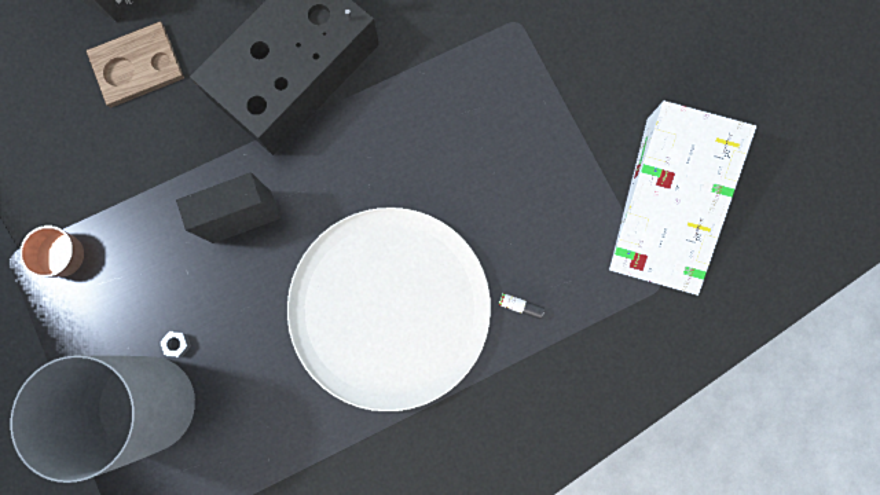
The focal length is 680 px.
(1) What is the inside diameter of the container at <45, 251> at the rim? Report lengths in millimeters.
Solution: 54 mm.
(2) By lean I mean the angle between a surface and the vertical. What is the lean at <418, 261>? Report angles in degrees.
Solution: 90°.
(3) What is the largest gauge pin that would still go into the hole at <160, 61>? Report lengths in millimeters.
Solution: 23 mm.
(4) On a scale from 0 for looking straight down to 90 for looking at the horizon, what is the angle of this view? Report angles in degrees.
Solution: 9°.
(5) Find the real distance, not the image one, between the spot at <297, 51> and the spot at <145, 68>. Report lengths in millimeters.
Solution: 203 mm.
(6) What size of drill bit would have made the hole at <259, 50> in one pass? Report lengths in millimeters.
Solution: 21 mm.
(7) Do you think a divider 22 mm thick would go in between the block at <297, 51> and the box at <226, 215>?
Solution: Yes.
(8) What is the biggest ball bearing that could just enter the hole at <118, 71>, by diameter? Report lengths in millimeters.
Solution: 37 mm.
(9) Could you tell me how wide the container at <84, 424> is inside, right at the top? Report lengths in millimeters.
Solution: 107 mm.
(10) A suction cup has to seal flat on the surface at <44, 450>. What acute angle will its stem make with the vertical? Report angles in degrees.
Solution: 90°.
